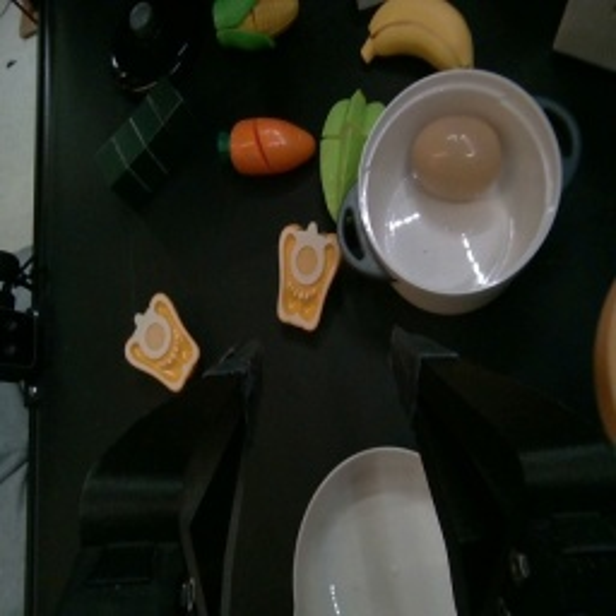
farther target (the point at (x=287, y=241), the point at (x=121, y=535)) = point at (x=287, y=241)
farther target (the point at (x=275, y=143), the point at (x=566, y=535)) = point at (x=275, y=143)
the point at (x=135, y=465) depth from viewpoint (m) = 0.074
depth of the point at (x=569, y=439) (m) = 0.073
the point at (x=581, y=523) camera depth (m) = 0.069
distance between the point at (x=121, y=535) and the point at (x=581, y=523) (m) = 0.086
